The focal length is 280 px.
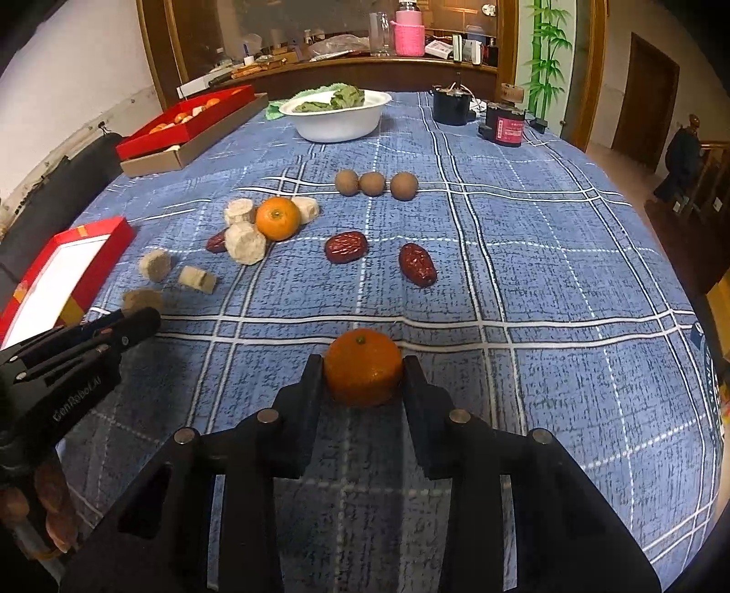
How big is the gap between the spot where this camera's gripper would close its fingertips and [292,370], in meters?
0.038

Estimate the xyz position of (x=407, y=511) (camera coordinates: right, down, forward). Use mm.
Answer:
(19, 90, 92)

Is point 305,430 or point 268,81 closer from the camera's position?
point 305,430

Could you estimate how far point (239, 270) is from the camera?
0.190m

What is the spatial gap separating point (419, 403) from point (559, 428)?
91mm

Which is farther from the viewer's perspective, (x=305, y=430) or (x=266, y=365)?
(x=266, y=365)

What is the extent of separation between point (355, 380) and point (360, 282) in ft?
0.276

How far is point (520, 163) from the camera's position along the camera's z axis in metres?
0.266

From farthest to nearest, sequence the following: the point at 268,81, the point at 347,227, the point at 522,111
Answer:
the point at 268,81, the point at 522,111, the point at 347,227

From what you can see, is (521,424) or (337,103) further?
(337,103)

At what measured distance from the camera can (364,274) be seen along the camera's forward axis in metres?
0.178

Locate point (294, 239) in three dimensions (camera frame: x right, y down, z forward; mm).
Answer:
(-50, -43, 203)

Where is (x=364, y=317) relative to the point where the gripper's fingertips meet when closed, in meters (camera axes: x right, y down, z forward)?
(0.001, -0.025, 0.027)

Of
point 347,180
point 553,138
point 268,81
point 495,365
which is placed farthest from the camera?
point 268,81

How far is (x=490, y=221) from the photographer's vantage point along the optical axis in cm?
20.2

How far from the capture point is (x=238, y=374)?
0.455 feet

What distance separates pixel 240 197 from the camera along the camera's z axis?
241 mm

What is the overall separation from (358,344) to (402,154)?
0.846 ft

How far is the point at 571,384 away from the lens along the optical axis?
116 mm

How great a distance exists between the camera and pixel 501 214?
0.209m

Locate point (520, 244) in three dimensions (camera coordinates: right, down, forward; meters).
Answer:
(0.118, -0.039, 0.182)

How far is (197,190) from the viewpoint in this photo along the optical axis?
0.281 m

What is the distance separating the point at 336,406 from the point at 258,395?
4.1 centimetres

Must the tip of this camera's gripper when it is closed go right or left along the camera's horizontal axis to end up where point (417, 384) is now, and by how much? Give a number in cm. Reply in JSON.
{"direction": "right", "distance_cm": 1.8}

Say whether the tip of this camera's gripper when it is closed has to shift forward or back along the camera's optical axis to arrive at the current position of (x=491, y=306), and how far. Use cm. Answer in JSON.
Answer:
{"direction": "forward", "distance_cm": 2.4}

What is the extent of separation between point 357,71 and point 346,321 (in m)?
0.767

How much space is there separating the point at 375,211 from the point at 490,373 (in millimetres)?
146
